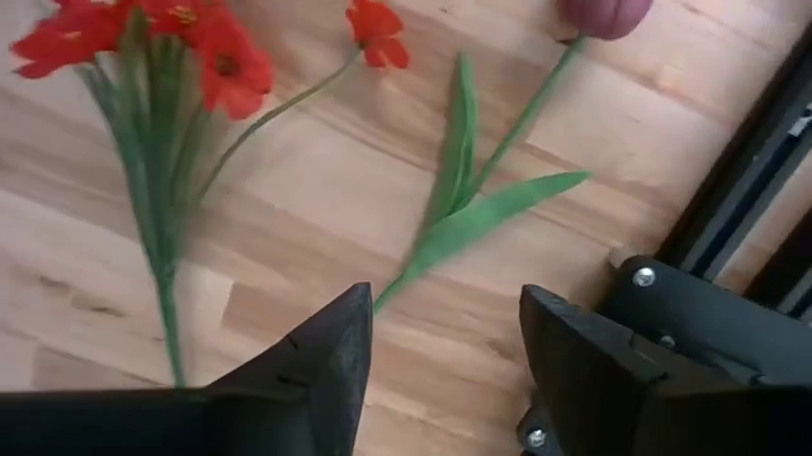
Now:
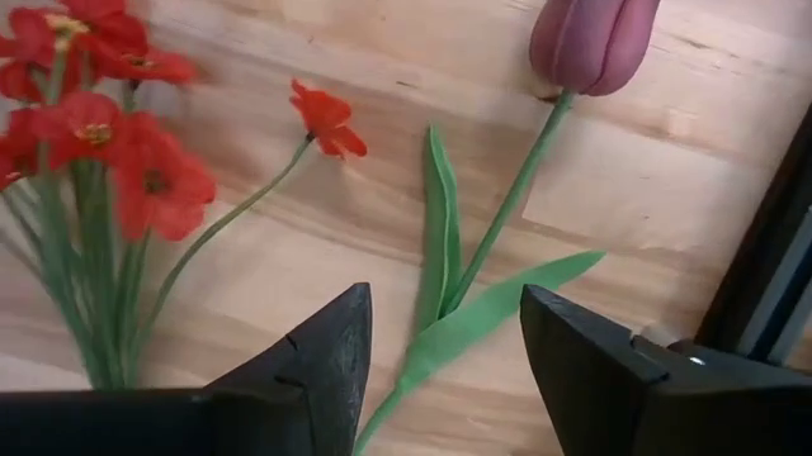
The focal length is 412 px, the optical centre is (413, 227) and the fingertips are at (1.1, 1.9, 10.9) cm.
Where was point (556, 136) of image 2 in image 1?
[565, 74]
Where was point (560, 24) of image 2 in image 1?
out of view
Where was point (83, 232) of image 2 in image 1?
[149, 107]
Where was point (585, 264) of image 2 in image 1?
[574, 181]
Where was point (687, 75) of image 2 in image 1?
[681, 35]
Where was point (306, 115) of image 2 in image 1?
[356, 27]
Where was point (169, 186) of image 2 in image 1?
[238, 71]
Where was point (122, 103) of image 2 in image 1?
out of view
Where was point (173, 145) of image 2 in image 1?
[244, 35]
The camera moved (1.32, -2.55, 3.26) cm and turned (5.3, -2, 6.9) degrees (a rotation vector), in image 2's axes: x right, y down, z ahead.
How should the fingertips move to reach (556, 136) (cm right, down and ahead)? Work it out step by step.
Same point in image 1: (565, 74)
Lens distortion: small
Corrected for the turn = (565, 74) rotated by (-5.3, 2, -6.9) degrees = (559, 97)
Parallax in y = 97 - 136 = -39 px
Pixels from centre = 97 - 227 = -130 px
Depth = (focal length * move down - pixels from centre * move ahead) / parallax = (412 * (-2.55) - (-130) * 3.26) / (-39) = (-1050.6 - (-423.8)) / (-39) = -626.8 / (-39) = 16.1 cm
Right of the camera = (x - centre x) * depth / focal length = (556 - 413) * 16.1 / 412 = 5.6 cm
Down from the camera = (y - centre y) * depth / focal length = (136 - 227) * 16.1 / 412 = -3.6 cm
Offset = (right, down, depth) - fingertips = (5.6, -3.6, 16.1) - (1.1, 1.9, 10.9) = (4.5, -5.5, 5.2) cm
Between the fingers? no
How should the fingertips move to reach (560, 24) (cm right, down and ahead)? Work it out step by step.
Same point in image 1: out of view, so can't triangulate
Estimated depth ≈ 12.3 cm
Right of the camera = (x - centre x) * depth / focal length = (560 - 413) * 12.3 / 412 = 4.4 cm
Down from the camera = (y - centre y) * depth / focal length = (24 - 227) * 12.3 / 412 = -6.1 cm
Offset = (right, down, depth) - fingertips = (4.4, -6.1, 12.3) - (1.1, 1.9, 10.9) = (3.3, -8.0, 1.4) cm
Between the fingers? no
